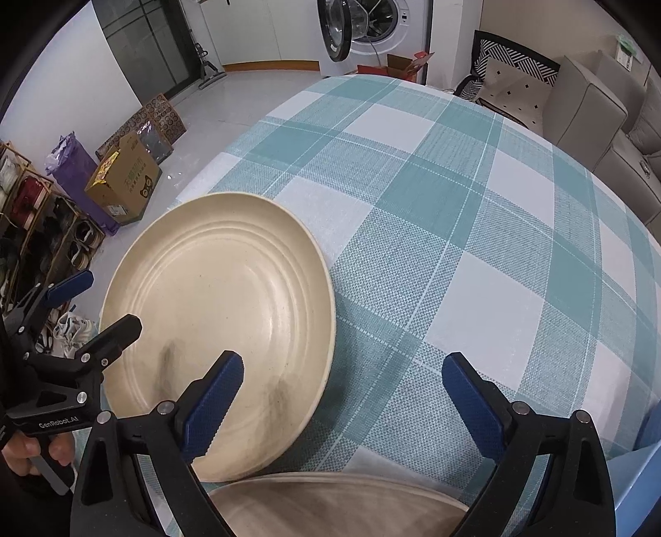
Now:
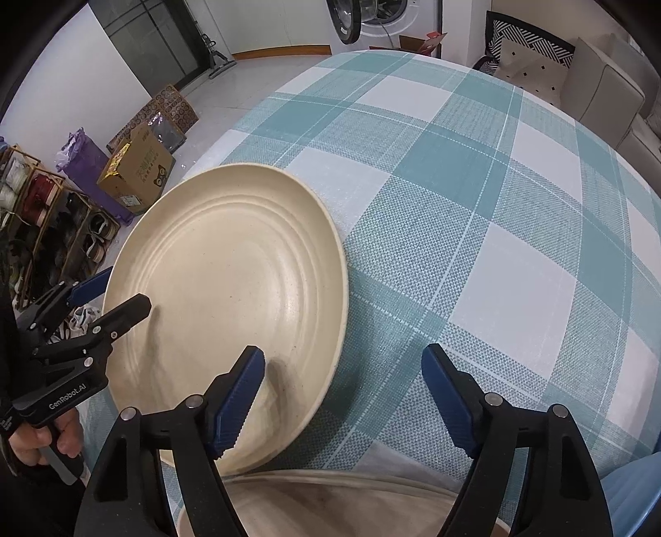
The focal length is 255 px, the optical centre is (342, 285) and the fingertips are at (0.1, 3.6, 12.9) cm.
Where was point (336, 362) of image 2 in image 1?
[326, 377]
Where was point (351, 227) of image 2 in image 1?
[337, 256]
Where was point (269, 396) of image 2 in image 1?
[264, 408]
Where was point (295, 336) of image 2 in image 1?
[287, 354]
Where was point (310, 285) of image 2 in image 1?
[299, 308]
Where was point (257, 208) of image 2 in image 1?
[248, 235]
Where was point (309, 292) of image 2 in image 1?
[299, 314]
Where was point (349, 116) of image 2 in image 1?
[337, 146]
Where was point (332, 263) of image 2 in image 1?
[320, 288]
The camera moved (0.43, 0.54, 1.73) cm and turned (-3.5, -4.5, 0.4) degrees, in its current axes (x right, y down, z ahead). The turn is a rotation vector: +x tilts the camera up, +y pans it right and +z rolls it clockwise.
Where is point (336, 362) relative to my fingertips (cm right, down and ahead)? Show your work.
In image 1: (326, 377)
Lens distortion: small
With the camera's turn undone = (326, 377) rotated by (3.5, 4.5, -0.4) degrees = (347, 360)
Parallax in x = 347 - 336 = 11 px
Pixels from centre = 347 - 342 = 5 px
Depth = (focal length * move right - pixels from centre * move ahead) / parallax = (255 * 0.43 - 5 * 1.73) / 11 = (109.65 - 8.65) / 11 = 101 / 11 = 9.2 cm
Right of the camera = (x - centre x) * depth / focal length = (336 - 342) * 9.2 / 255 = -0.2 cm
Down from the camera = (y - centre y) * depth / focal length = (362 - 285) * 9.2 / 255 = 2.8 cm
Offset = (right, down, depth) - fingertips = (-0.2, 2.8, 9.2) - (0.1, 3.6, 12.9) = (-0.3, -0.8, -3.7) cm
If I closed now, would that point be between the fingertips? maybe
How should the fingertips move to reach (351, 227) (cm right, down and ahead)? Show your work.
In image 1: (337, 256)
Lens distortion: too large to triangulate
Depth: about 15.2 cm
Right of the camera: about 0.6 cm
Down from the camera: about -3.6 cm
Offset = (right, down, depth) - fingertips = (0.6, -3.6, 15.2) - (0.1, 3.6, 12.9) = (0.5, -7.2, 2.3) cm
If I closed now, would that point be between the fingertips? no
